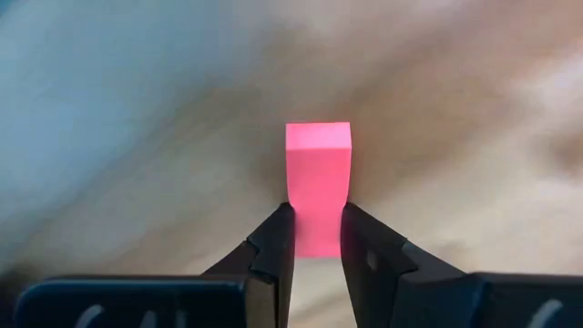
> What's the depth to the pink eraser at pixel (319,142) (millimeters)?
92 mm
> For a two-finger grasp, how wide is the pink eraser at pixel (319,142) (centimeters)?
2.0 cm
